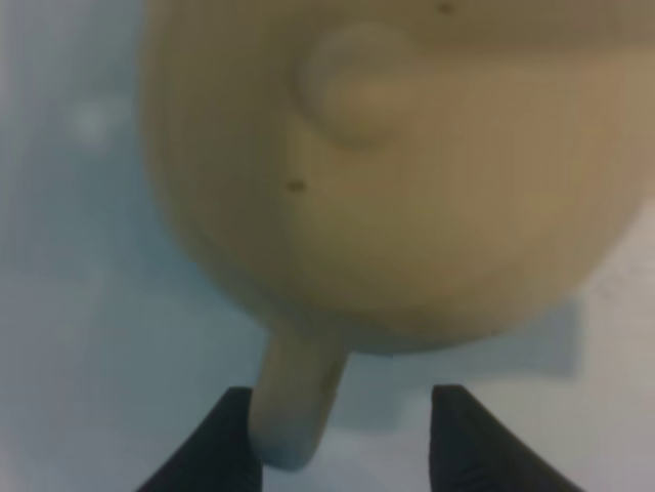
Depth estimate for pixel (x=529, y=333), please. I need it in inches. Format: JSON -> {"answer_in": 6.6}
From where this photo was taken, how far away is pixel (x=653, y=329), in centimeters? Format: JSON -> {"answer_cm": 16.0}
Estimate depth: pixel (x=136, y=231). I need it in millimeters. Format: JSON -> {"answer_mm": 185}
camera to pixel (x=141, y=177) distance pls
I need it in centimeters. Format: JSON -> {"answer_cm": 18.0}
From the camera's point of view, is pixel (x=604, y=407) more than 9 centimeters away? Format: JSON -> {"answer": true}
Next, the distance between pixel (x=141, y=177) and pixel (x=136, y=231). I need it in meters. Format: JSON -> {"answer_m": 0.017}
